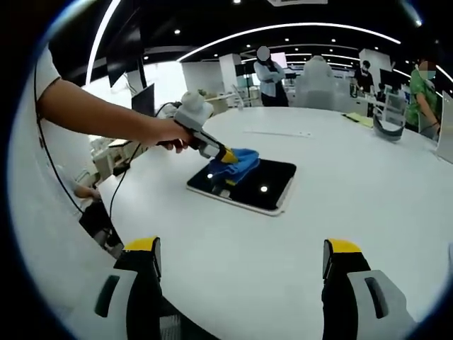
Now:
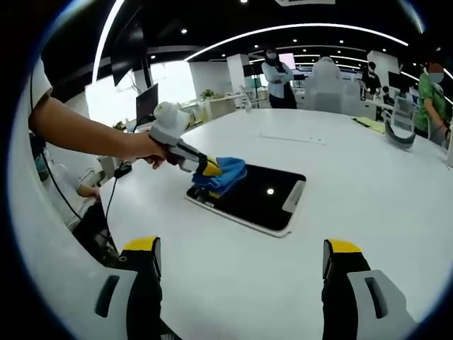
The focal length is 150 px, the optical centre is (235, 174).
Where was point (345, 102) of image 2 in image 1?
[336, 99]
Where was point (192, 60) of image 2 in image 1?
[185, 60]
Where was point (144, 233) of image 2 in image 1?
[150, 223]
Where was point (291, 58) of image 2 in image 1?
[283, 57]
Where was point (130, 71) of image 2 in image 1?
[125, 71]
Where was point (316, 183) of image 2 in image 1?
[305, 174]
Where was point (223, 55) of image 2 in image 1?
[215, 55]
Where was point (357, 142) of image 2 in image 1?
[346, 136]
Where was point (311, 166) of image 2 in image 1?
[303, 158]
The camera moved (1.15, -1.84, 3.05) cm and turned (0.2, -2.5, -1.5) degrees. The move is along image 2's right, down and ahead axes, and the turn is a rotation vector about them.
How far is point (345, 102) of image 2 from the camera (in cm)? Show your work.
In image 1: (336, 99)
Lens distortion: too large to triangulate
Depth ≈ 75.8 cm
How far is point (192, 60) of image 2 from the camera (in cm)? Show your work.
In image 1: (185, 60)
Lens distortion: too large to triangulate
Depth ≈ 428.2 cm
